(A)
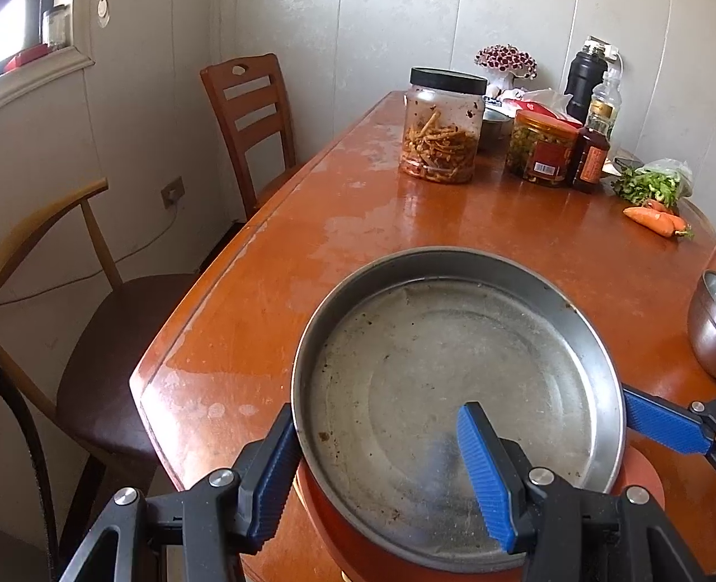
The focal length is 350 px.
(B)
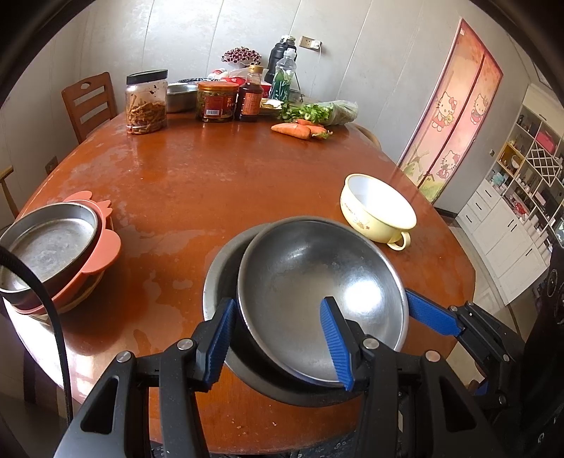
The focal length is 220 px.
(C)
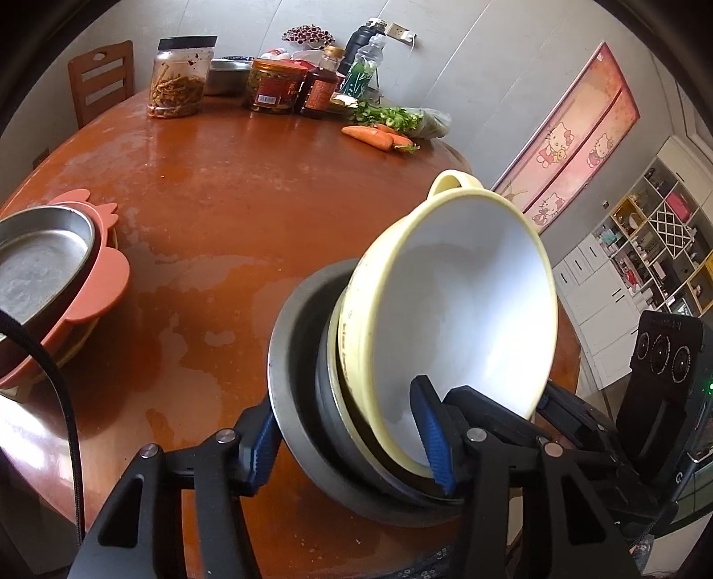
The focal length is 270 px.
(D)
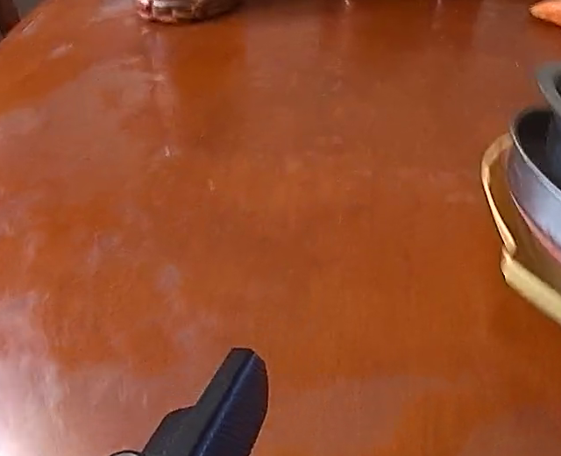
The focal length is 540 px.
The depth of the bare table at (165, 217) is 10 inches.
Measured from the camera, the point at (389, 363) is 8 inches away.
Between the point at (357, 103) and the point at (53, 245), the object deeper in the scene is the point at (357, 103).
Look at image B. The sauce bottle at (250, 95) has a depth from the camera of 16 inches.
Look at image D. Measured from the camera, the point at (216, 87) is 13 inches away.
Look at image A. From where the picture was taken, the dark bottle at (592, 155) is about 16 inches away.
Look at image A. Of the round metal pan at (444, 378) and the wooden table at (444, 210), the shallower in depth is the round metal pan.
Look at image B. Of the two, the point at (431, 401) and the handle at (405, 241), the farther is the handle at (405, 241).
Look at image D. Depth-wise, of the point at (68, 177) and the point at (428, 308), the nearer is the point at (428, 308).
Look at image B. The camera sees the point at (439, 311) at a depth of 5 inches.
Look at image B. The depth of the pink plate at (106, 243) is 5 inches.
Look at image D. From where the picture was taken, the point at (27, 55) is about 16 inches away.
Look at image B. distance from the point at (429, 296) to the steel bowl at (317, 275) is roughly 7 inches
